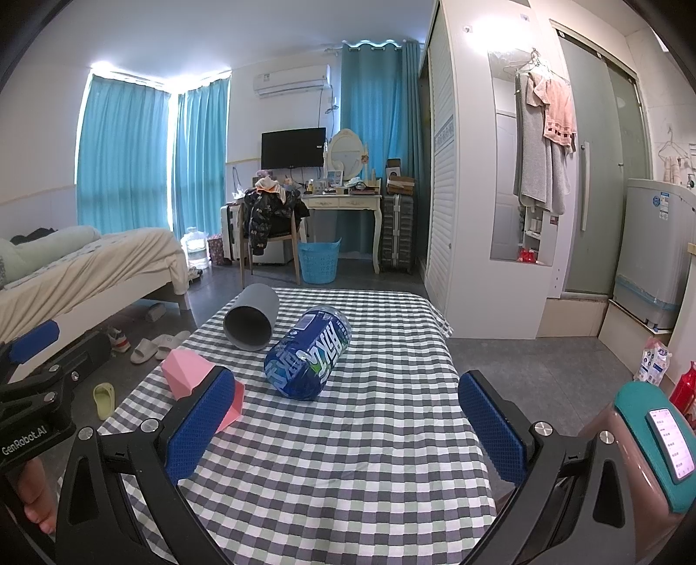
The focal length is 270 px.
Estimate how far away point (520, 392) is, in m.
0.913
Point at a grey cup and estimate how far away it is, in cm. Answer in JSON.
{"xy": [247, 324], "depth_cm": 39.5}
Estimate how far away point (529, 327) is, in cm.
126.9
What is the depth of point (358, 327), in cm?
42.5
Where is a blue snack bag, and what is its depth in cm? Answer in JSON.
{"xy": [298, 365], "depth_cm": 24.8}
